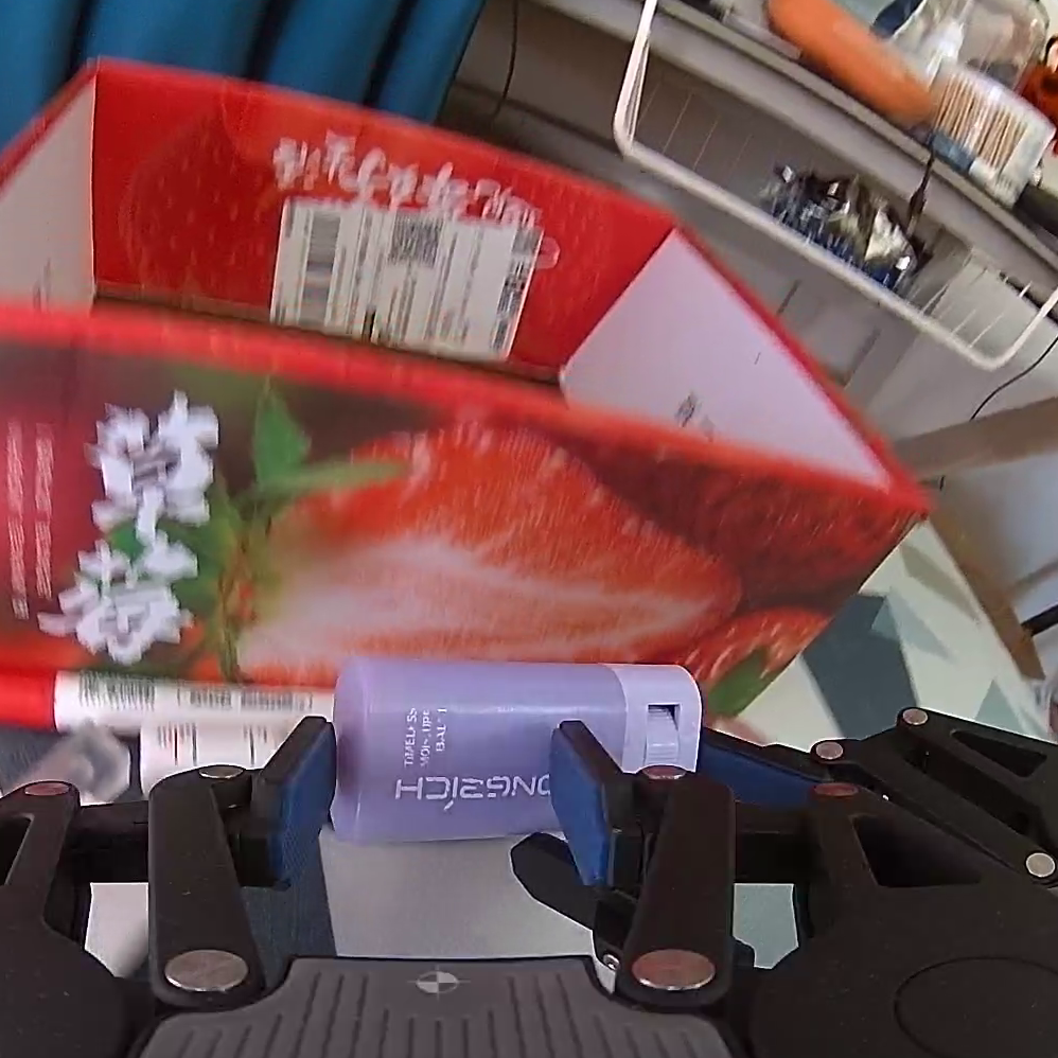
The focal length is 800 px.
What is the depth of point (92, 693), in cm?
20.4
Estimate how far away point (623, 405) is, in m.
0.380
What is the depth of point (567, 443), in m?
0.182
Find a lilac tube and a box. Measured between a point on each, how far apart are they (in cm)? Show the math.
Lilac tube: pixel (507, 751), depth ≈ 15.1 cm
Box: pixel (411, 470), depth ≈ 17.9 cm
Offset across the image ≈ 6.0 cm
Depth offset = 17.9 - 15.1 = 2.8 cm
Straight-line distance = √(offset across the image² + depth offset²) = √(6.0² + 2.8²) = 6.6 cm
